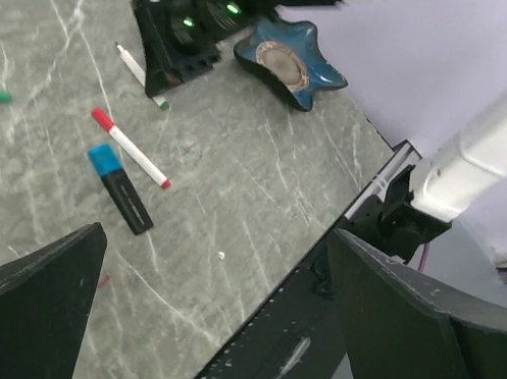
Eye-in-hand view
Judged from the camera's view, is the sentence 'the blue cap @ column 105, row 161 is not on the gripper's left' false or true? false
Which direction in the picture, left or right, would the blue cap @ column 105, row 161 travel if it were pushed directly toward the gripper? right
